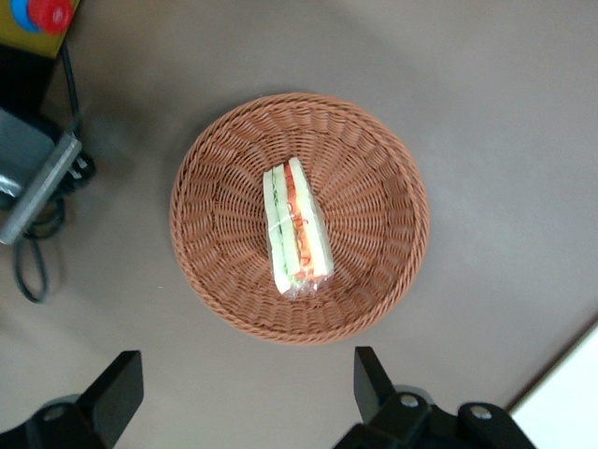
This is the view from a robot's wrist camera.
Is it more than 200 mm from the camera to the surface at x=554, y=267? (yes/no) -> yes
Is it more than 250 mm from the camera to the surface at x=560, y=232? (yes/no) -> yes
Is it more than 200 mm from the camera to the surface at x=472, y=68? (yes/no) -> yes
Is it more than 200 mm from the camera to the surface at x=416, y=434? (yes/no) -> no
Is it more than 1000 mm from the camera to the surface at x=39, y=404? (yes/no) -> no
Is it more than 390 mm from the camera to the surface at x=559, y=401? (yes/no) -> yes
